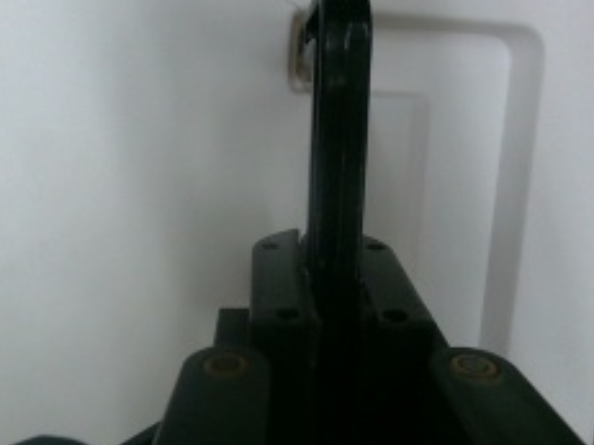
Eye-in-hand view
Query: Looking at this photo, what's the depth of the lid at pixel column 65, row 204, in inches? Format: JSON
Result: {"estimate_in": 5.8}
Query: Looking at this photo, what's the depth of the spot at column 240, row 428, in inches? Format: JSON
Result: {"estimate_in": 2.4}
Query: Looking at this photo, what's the depth of the spot at column 250, row 119, in inches? Format: JSON
Result: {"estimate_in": 6.1}
Query: Looking at this photo, what's the depth of the spot at column 165, row 240, in inches? Format: JSON
Result: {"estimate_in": 6.3}
Query: Looking at this photo, what's the depth of the spot at column 219, row 410, in inches? Format: JSON
Result: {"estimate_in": 2.5}
Query: Looking at this photo, what's the depth of the spot at column 47, row 132, in inches? Format: JSON
Result: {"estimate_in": 5.5}
Query: Which object, the spot at column 3, row 209 or the spot at column 505, row 163, has more distance to the camera? Format: JSON
Result: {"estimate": "spot at column 505, row 163"}
Query: what's the real distance the lid at pixel column 65, row 204 to the spot at column 240, row 428
I need it in inches. Format: JSON
Result: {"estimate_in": 4.2}
